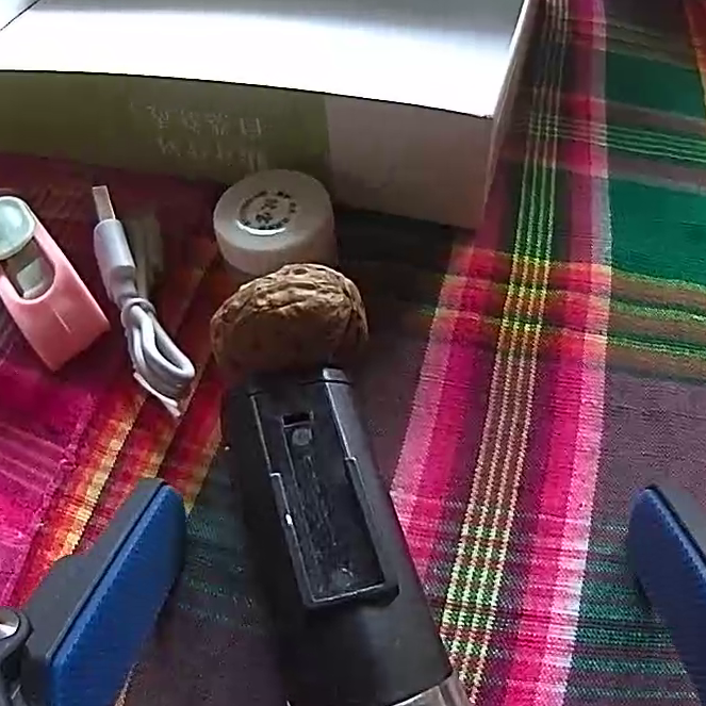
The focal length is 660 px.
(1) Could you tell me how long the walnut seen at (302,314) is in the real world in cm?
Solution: 2.9 centimeters
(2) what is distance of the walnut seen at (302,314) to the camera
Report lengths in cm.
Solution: 11.5 centimeters
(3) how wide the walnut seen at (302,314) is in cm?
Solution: 1.8 centimeters
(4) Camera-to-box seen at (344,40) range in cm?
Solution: 21.8 centimeters
